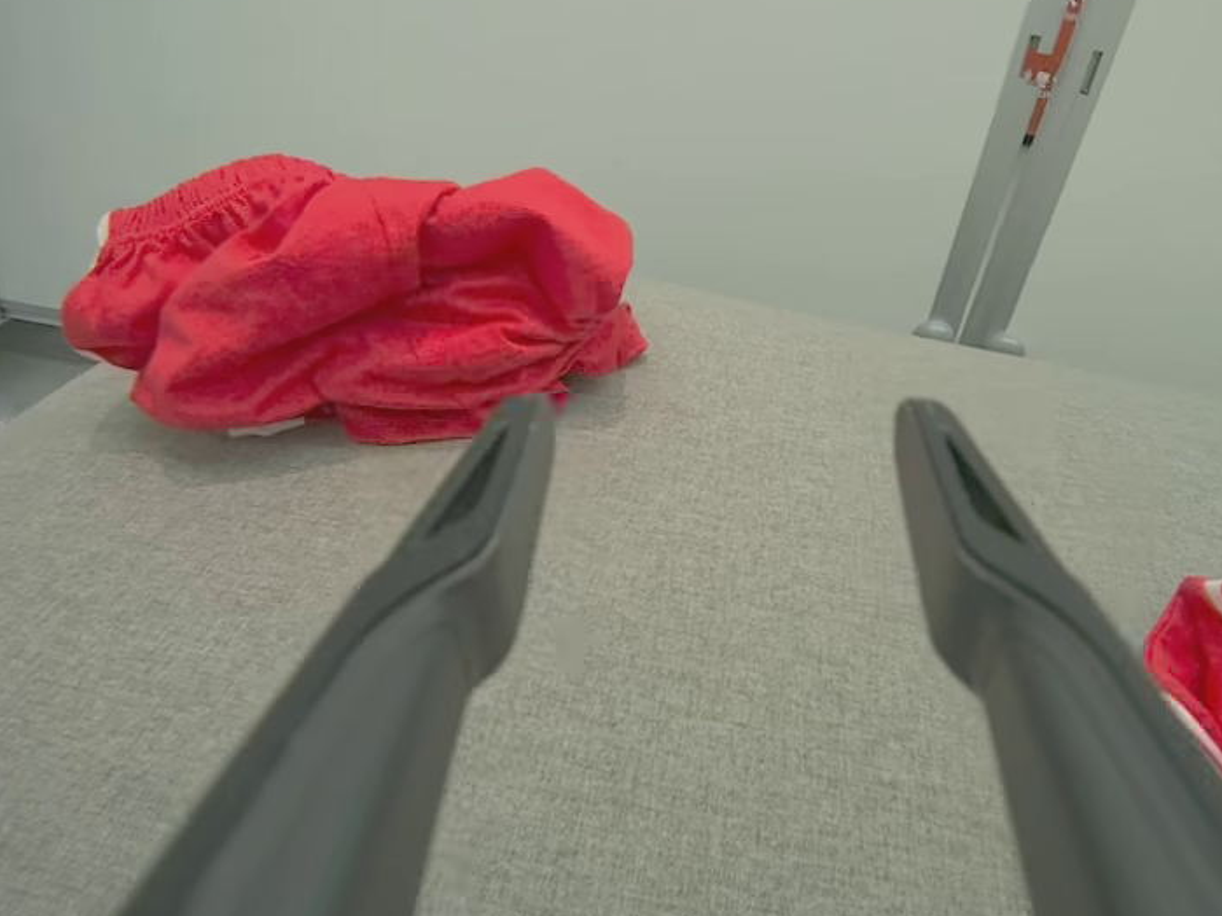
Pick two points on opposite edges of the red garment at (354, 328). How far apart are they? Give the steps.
True span: about 9.5 cm
Edge pixels: (349, 433), (363, 178)
Apparent span = sqrt((363 - 349)^2 + (433 - 178)^2) = 255 px
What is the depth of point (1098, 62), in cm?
69.3
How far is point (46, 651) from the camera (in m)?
0.233
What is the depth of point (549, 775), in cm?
22.1
